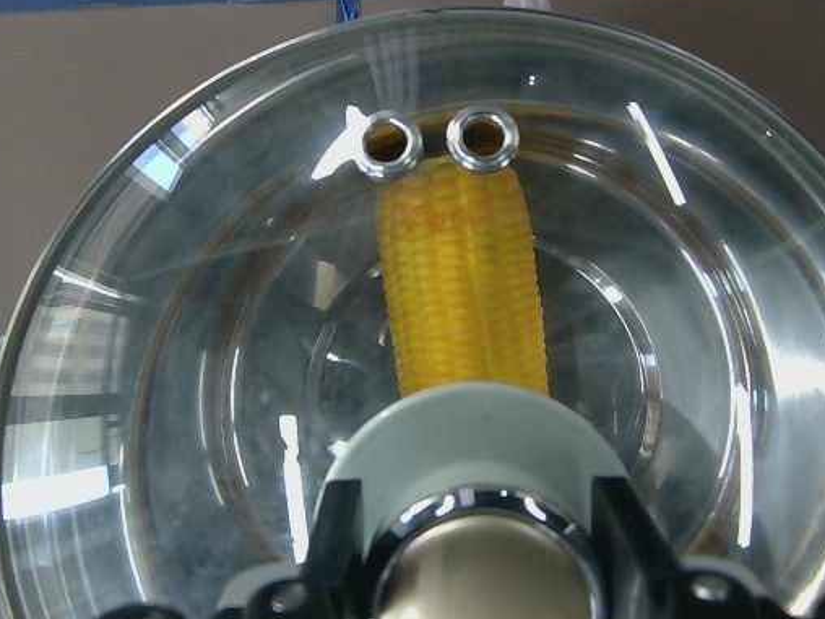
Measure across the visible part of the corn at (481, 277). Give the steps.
Physical span ≈ 4.9 cm
Opposite edges: (383, 290), (536, 271)
Apparent span = √((536 - 383)² + (290 - 271)²) = 154 px
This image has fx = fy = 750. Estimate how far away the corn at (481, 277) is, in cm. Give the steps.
Distance = focal length × physical span / apparent span = 750 × 4.9 / 154 = 23.9 cm
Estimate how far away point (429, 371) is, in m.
0.234
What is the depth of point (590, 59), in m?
0.206
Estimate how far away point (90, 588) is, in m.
0.206
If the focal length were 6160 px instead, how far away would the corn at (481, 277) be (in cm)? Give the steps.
Distance = focal length × physical span / apparent span = 6160 × 4.9 / 154 = 196.0 cm
